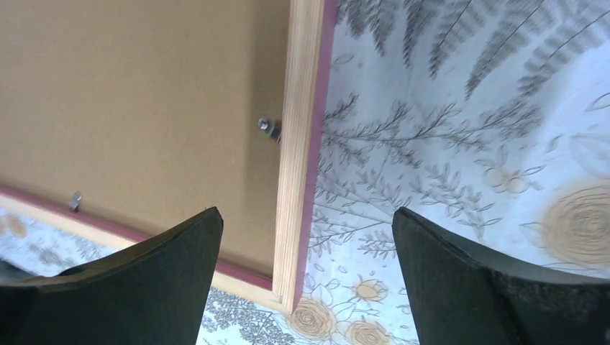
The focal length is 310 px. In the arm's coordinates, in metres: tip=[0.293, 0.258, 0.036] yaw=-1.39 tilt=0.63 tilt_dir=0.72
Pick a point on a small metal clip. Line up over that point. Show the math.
Small metal clip: at (270, 127)
Where the gripper would land: (328, 188)
Offset right in the picture ≈ -0.031 m
Offset up in the picture ≈ 0.035 m
Picture right, in the arm's axes = (cos(yaw), sin(yaw)) = (cos(-1.39), sin(-1.39)) = (0.180, -0.984)
Picture up, in the arm's axes = (-sin(yaw), cos(yaw)) = (0.984, 0.180)
Move = offset right · picture right + offset up · picture up = -0.031 · (0.180, -0.984) + 0.035 · (0.984, 0.180) = (0.029, 0.037) m
Goal = tip + move = (0.293, 0.258) + (0.029, 0.037) = (0.322, 0.295) m
Length of the move = √(0.029² + 0.037²) = 0.047 m
Lined up before moving (within 0.02 m)? 0.047 ≥ 0.02, so no
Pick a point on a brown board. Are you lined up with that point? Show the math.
Brown board: at (142, 79)
Where the gripper would land: (328, 188)
Offset right in the picture ≈ -0.113 m
Offset up in the picture ≈ 0.060 m
Picture right, in the arm's axes = (cos(yaw), sin(yaw)) = (cos(-1.39), sin(-1.39)) = (0.180, -0.984)
Picture up, in the arm's axes = (-sin(yaw), cos(yaw)) = (0.984, 0.180)
Move = offset right · picture right + offset up · picture up = -0.113 · (0.180, -0.984) + 0.060 · (0.984, 0.180) = (0.039, 0.122) m
Goal = tip + move = (0.293, 0.258) + (0.039, 0.122) = (0.332, 0.380) m
Length of the move = √(0.039² + 0.122²) = 0.128 m
Lined up (within 0.02 m)? 0.128 ≥ 0.02, so no
